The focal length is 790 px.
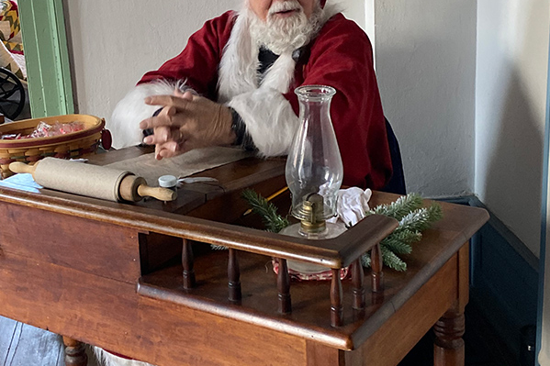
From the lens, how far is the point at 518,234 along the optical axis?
227 cm

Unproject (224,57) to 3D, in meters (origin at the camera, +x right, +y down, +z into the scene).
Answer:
(-0.13, -0.33, 2.07)

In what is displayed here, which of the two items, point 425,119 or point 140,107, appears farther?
point 425,119

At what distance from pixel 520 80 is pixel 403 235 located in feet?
3.48

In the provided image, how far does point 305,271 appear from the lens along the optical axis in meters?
1.23

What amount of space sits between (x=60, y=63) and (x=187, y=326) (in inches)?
64.9

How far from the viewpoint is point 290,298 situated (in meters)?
1.11

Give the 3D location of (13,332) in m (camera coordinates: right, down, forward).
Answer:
(-0.87, 0.50, 2.63)

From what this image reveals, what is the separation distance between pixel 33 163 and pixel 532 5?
4.25ft

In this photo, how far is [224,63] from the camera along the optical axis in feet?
6.78

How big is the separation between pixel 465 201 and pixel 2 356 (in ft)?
5.13

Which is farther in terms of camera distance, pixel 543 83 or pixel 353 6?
pixel 353 6

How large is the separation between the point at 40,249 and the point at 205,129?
45 cm

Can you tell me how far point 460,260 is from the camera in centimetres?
142

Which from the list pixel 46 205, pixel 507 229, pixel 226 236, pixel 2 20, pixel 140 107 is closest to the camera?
pixel 226 236

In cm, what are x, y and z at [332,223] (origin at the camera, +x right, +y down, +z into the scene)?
(10, 7, 137)

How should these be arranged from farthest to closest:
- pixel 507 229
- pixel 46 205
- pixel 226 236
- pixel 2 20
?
pixel 2 20 → pixel 507 229 → pixel 46 205 → pixel 226 236

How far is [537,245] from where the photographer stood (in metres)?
2.14

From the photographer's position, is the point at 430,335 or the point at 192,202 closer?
the point at 192,202

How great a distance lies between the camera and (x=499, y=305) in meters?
2.40

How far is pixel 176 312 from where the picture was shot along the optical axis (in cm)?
122

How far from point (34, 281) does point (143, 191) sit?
0.32 metres

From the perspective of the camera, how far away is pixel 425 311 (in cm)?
133
